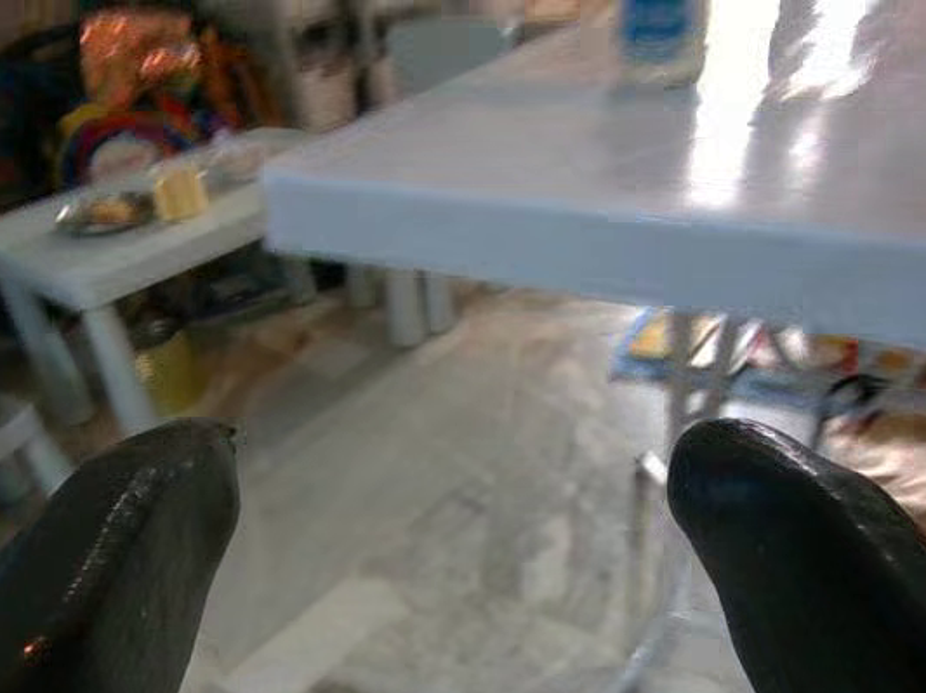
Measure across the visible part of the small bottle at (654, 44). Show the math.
Real size: about 4.9 cm
Opposite edges: (619, 44), (704, 44)
Size in the image = 704 - 619 = 85 px
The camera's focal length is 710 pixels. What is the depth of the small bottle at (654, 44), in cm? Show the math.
Distance from the camera = focal length * real size / size in the image = 710 * 4.9 / 85 = 40.9 cm
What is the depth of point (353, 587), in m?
1.10
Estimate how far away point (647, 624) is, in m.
1.00
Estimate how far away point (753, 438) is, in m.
0.09
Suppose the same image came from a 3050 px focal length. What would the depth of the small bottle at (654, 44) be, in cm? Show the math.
Distance from the camera = focal length * real size / size in the image = 3050 * 4.9 / 85 = 175.8 cm
